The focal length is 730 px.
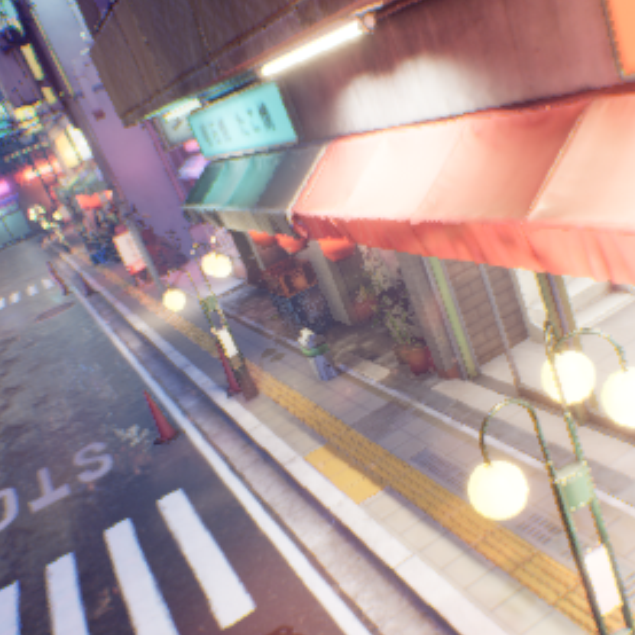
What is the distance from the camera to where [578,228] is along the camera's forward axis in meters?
3.82

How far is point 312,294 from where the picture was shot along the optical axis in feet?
40.6

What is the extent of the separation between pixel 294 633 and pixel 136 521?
12.1 ft

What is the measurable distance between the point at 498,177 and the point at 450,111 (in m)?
1.05

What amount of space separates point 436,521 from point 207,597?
243cm

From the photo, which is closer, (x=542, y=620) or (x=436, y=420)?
(x=542, y=620)

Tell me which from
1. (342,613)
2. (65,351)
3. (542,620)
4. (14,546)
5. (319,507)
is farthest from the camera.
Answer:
(65,351)

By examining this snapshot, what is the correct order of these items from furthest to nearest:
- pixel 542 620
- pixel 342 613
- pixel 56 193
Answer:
pixel 56 193
pixel 342 613
pixel 542 620

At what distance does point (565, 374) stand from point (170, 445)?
325 inches

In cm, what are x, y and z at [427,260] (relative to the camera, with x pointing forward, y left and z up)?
(840, -128, 64)

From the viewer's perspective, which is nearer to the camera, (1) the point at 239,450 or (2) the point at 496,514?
(2) the point at 496,514

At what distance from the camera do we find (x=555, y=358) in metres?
3.84

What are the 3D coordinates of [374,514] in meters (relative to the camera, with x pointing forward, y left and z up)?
(6.99, -0.57, -1.91)

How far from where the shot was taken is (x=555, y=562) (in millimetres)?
5452

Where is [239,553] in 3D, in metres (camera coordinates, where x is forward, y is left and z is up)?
(7.67, 0.80, -2.49)

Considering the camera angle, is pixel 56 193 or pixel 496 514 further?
pixel 56 193

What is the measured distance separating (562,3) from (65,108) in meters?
16.4

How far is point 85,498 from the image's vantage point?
412 inches

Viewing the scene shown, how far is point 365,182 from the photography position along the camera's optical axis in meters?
6.57

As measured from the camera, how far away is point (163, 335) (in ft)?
53.9

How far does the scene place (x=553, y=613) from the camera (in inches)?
198

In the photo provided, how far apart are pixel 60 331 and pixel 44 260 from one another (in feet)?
78.3

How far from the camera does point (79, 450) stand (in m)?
12.4
